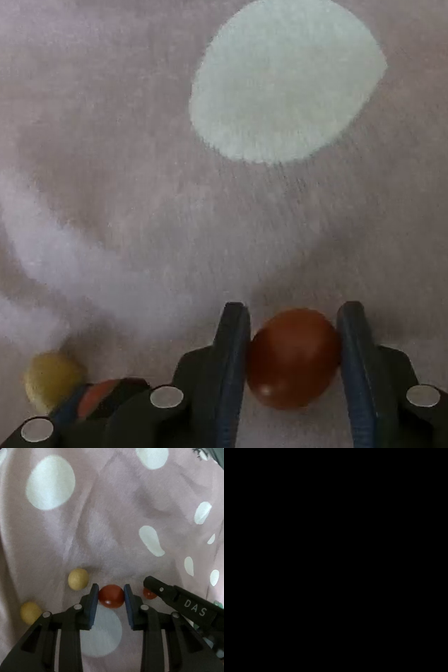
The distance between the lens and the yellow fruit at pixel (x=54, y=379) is 0.13 metres.
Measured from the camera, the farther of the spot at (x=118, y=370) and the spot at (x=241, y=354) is the spot at (x=118, y=370).
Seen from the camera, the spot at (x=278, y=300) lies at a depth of 0.12 metres.
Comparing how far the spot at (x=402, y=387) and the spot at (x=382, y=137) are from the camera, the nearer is the spot at (x=402, y=387).
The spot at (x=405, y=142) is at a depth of 0.10 metres.
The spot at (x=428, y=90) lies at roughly 0.10 metres from the camera.
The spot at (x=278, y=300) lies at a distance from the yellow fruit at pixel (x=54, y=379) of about 0.08 metres.
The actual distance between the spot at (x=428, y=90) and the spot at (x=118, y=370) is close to 0.13 metres.
